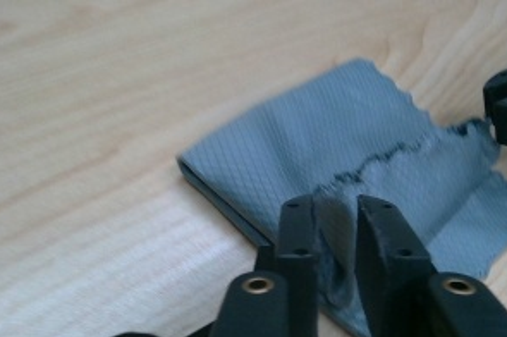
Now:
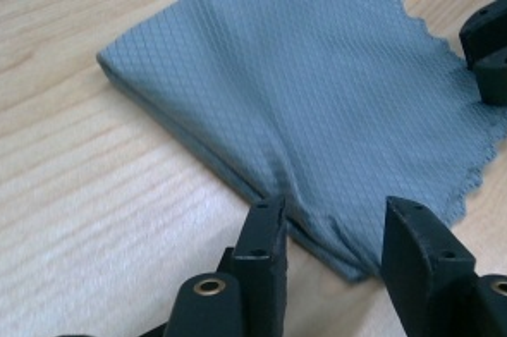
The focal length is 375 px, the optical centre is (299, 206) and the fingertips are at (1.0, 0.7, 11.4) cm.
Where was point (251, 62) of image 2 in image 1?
[305, 166]
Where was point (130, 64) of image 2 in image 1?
[210, 167]
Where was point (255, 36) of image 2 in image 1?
[308, 143]
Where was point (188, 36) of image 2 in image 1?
[258, 145]
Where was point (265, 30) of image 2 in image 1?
[316, 136]
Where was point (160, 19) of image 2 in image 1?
[234, 129]
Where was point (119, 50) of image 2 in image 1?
[200, 155]
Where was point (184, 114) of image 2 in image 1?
[256, 214]
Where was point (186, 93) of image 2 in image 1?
[259, 196]
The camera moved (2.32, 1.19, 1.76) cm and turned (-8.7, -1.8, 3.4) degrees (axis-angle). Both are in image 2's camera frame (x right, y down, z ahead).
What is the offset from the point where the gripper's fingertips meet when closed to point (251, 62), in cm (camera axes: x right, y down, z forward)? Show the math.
Same point in image 1: (305, 166)
Lens distortion: small
Corrected for the turn = (305, 166) rotated by (8.7, 1.8, -3.4) degrees = (313, 106)
Parallax in x = 313 − 251 = 62 px
Pixels from centre = 313 − 299 = 14 px
Depth = (focal length × move right − pixels from centre × move ahead) / parallax = (375 × 2.32 − 14 × 1.76) / 62 = (870 − 24.64) / 62 = 845.36 / 62 = 13.6 cm
Right of the camera = (x − centre x) × depth / focal length = (251 − 299) × 13.6 / 375 = -1.7 cm
Down from the camera = (y − centre y) × depth / focal length = (62 − 206) × 13.6 / 375 = -5.2 cm
From the fingertips = (right, down, depth) − fingertips = (-1.7, -5.2, 13.6) − (1.0, 0.7, 11.4) = (-2.7, -5.9, 2.2) cm
If I closed now, would that point be between the fingertips? no
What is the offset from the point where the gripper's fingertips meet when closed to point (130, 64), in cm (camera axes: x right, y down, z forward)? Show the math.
Same point in image 1: (210, 167)
Lens distortion: small
Corrected for the turn = (210, 167) rotated by (8.7, 1.8, -3.4) degrees = (216, 114)
Parallax in x = 216 − 130 = 86 px
Pixels from centre = 216 − 299 = -83 px
Depth = (focal length × move right − pixels from centre × move ahead) / parallax = (375 × 2.32 − (-83) × 1.76) / 86 = (870 − (-146.08)) / 86 = 1016.08 / 86 = 11.8 cm
Right of the camera = (x − centre x) × depth / focal length = (130 − 299) × 11.8 / 375 = -5.3 cm
Down from the camera = (y − centre y) × depth / focal length = (64 − 206) × 11.8 / 375 = -4.5 cm
From the fingertips = (right, down, depth) − fingertips = (-5.3, -4.5, 11.8) − (1.0, 0.7, 11.4) = (-6.3, -5.2, 0.4) cm
If I closed now, would that point be between the fingertips? no
